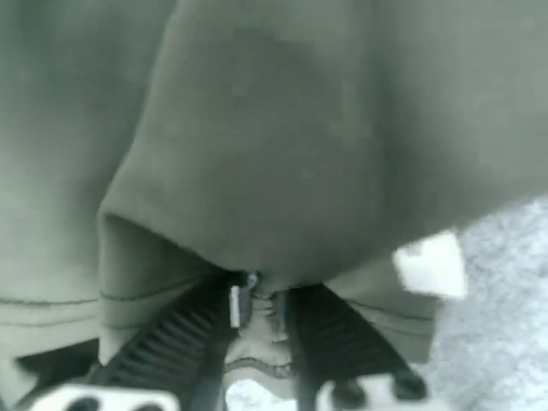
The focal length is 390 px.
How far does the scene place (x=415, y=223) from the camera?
10.7 centimetres

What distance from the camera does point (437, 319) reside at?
130 mm

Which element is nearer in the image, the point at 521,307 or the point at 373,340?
the point at 373,340

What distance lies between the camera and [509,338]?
14.1 cm

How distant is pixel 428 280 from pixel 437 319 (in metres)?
0.020

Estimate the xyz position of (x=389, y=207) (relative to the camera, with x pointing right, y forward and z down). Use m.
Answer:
(0.034, 0.106, 0.002)

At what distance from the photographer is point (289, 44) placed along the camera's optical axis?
8.2 cm

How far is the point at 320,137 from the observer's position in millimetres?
95

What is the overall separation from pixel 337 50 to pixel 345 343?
6.6cm

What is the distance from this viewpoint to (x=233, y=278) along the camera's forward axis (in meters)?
0.120

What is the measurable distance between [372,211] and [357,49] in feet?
0.146

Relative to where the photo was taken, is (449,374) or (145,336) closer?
(145,336)

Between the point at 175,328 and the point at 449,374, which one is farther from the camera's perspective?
the point at 449,374

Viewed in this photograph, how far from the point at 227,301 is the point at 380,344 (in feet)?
0.145

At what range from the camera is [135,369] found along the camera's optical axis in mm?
84

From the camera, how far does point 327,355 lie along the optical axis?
0.089 meters

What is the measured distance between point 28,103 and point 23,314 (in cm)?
6.4

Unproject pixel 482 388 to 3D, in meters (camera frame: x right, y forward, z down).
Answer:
(0.086, 0.154, 0.074)

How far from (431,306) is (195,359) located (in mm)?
80

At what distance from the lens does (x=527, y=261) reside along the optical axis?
0.122m

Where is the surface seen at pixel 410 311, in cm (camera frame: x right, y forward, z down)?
(4.7, 12.7, 3.6)
